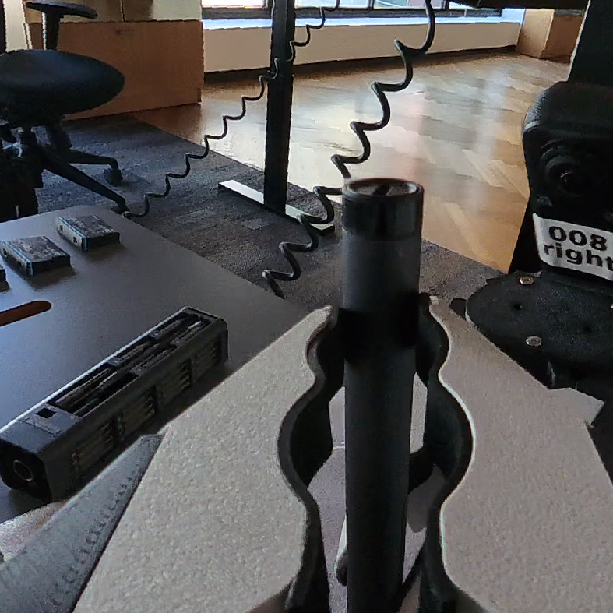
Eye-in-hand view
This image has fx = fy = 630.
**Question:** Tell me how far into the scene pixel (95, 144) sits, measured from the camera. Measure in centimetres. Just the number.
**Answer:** 302.0

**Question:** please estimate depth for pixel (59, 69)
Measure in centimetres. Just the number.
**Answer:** 221.5

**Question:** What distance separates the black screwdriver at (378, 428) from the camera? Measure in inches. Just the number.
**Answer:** 5.6

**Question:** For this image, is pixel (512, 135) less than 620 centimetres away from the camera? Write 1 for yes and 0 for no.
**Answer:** 1

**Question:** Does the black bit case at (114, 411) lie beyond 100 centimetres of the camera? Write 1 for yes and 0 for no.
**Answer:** 0

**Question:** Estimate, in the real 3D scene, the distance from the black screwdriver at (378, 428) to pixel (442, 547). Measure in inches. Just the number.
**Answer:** 2.8

